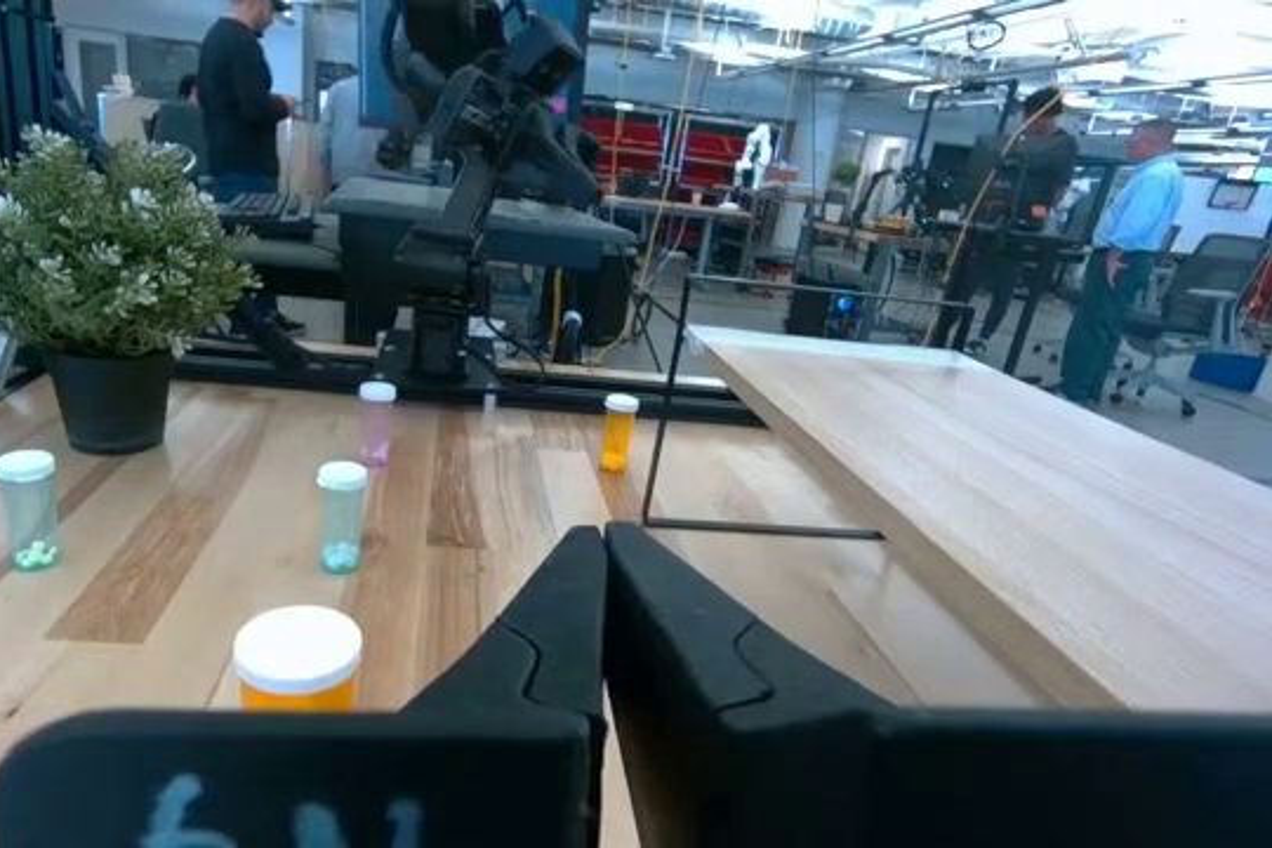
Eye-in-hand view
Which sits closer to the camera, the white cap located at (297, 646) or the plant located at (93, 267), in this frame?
The white cap is nearer the lens.
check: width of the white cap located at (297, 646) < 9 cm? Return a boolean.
true
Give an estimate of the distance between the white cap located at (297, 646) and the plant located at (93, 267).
They're about 13.0 in apart.
